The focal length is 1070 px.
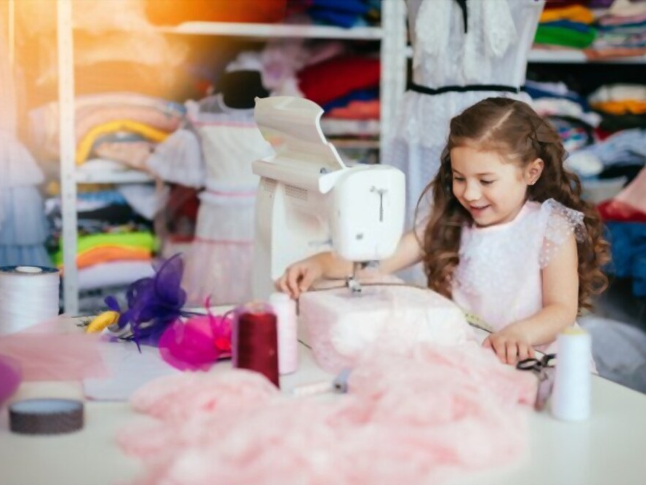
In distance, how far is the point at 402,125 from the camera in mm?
3356

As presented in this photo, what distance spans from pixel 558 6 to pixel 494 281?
6.81 ft

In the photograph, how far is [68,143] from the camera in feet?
12.5

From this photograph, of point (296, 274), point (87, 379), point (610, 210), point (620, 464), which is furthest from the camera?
point (610, 210)

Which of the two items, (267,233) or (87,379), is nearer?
(87,379)

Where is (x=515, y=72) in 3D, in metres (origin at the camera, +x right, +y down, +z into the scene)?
(0.58, -0.51, 3.22)

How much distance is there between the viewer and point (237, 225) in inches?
151

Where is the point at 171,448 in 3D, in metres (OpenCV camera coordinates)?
(-0.19, 0.25, 1.32)

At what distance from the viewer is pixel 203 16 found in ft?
12.8

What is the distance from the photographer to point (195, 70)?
3986 mm

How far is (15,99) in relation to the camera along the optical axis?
3.76 metres

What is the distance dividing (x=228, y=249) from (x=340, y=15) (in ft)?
3.16

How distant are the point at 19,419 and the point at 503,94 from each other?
2.10 meters

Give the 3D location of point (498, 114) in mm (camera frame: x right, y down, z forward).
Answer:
(386, -281, 2351)

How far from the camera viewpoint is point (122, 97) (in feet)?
12.7

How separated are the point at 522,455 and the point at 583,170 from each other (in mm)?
2981

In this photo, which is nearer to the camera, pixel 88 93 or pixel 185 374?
pixel 185 374

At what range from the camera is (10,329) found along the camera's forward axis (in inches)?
77.8

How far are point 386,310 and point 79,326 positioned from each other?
0.67m

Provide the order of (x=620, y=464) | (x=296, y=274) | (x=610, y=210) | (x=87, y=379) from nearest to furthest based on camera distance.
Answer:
1. (x=620, y=464)
2. (x=87, y=379)
3. (x=296, y=274)
4. (x=610, y=210)

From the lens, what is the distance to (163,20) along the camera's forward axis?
3846mm

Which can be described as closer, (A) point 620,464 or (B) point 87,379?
(A) point 620,464

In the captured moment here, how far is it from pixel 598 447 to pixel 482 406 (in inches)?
6.9
